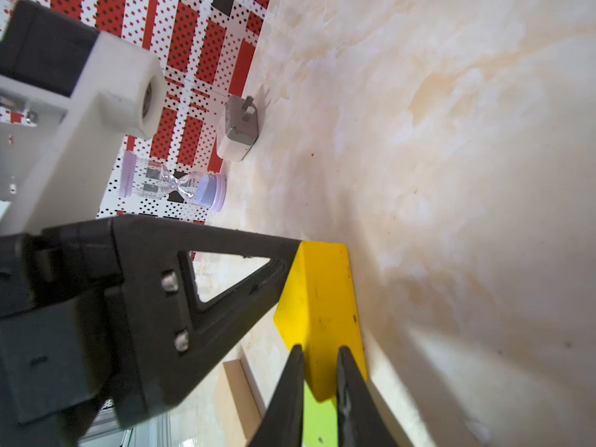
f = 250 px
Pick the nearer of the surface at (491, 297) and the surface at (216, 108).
Pretty sure it's the surface at (491, 297).

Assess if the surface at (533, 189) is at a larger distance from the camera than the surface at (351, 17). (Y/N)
N

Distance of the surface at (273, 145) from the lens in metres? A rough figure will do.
Approximately 0.21 meters.

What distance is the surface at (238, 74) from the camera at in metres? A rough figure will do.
Estimated at 0.36 meters.

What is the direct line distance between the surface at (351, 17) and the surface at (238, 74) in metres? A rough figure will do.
Looks like 0.25 meters.

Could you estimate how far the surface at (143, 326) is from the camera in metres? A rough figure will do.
About 0.09 meters from the camera.

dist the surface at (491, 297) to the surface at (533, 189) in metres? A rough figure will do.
Roughly 0.03 meters.

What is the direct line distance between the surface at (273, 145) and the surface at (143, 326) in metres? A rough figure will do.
Estimated: 0.16 meters.

